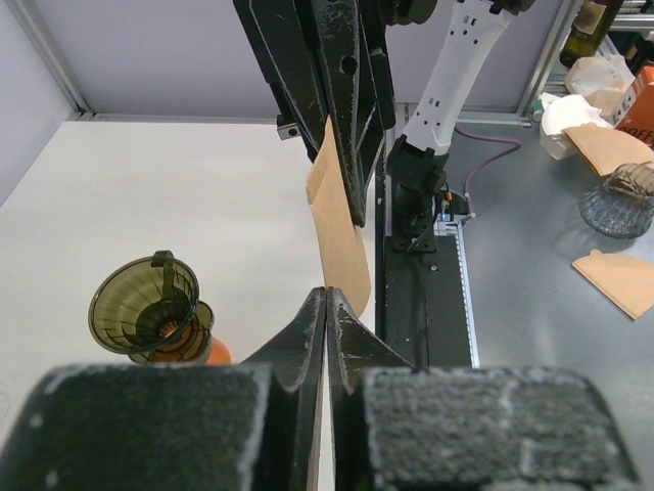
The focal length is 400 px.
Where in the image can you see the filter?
(342, 251)

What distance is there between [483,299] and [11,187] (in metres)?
0.899

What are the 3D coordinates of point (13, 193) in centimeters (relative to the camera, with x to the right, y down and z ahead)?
(-61.1, -10.5, 76.2)

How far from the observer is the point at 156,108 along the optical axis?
3.103 ft

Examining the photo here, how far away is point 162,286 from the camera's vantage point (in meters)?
0.430

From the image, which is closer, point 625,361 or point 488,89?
point 625,361

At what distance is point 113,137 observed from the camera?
0.853 meters

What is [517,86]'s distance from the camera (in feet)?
2.736

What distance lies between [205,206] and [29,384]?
37.3 cm

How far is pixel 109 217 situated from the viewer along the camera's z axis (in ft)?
2.364

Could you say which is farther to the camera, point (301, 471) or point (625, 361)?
point (625, 361)

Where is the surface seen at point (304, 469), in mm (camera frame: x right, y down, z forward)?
(-4, 36, 65)

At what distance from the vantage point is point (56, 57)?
0.851m

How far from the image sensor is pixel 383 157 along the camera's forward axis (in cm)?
79.5

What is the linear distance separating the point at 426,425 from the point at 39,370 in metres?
0.688

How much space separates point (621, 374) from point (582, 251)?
20.6cm

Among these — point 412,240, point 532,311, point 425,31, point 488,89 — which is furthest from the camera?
point 488,89

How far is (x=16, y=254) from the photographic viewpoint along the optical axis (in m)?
0.677
